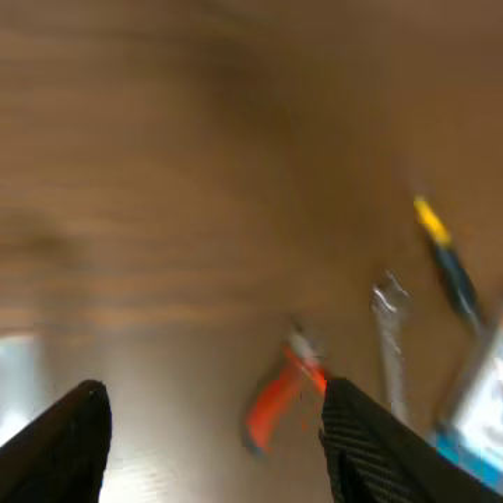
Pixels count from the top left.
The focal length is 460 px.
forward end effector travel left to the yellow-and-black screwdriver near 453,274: 25.4 cm
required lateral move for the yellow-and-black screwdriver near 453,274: Right
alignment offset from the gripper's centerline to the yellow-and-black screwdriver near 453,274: 19.7 cm to the right, 9.9 cm down
